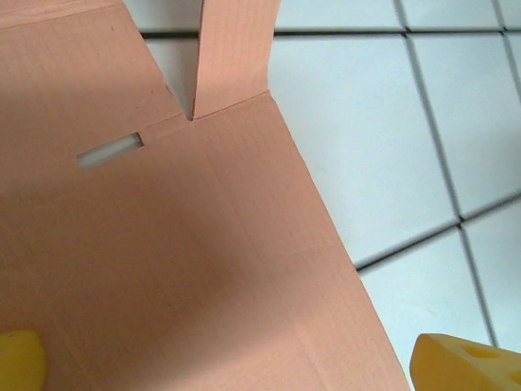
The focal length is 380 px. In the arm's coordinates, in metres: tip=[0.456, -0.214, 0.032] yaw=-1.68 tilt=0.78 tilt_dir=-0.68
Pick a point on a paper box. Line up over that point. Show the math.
Paper box: at (180, 272)
Spot straight below the gripper: (192, 339)
Offset right in the image ≈ -0.004 m
Offset up in the image ≈ 0.021 m
Image right, in the arm's axes = (cos(yaw), sin(yaw)) = (cos(-1.68), sin(-1.68)) = (-0.109, -0.994)
Image up, in the arm's axes = (-sin(yaw), cos(yaw)) = (0.994, -0.109)
Move = offset right * image right + offset up * image up = -0.004 * (-0.109, -0.994) + 0.021 * (0.994, -0.109) = (0.021, 0.002) m
New position = tip + move = (0.456, -0.214) + (0.021, 0.002) = (0.477, -0.212) m
Distance to move = sqrt(0.021^2 + 0.002^2) = 0.021 m
Already lined up (within 0.02 m)? 0.021 >= 0.02, so no
